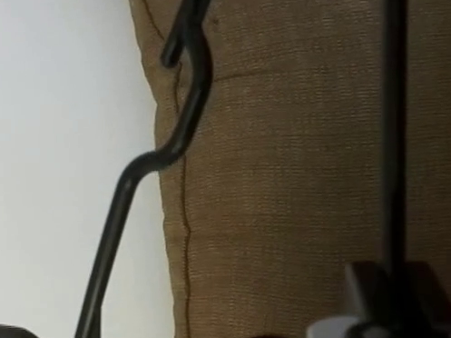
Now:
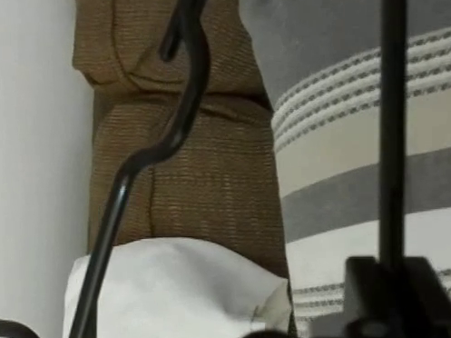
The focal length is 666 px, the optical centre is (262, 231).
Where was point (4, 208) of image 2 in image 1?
out of view
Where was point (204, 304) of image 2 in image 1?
out of view
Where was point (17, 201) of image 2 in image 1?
out of view
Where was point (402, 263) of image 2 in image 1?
on the gripper
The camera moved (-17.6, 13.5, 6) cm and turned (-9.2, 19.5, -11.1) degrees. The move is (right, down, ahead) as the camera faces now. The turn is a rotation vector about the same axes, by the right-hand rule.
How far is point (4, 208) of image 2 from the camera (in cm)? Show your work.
Same point in image 1: out of view, so can't triangulate
Depth by eye ≈ 53.2 cm
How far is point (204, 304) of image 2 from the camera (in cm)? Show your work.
Same point in image 1: out of view, so can't triangulate
Depth by eye ≈ 43.8 cm
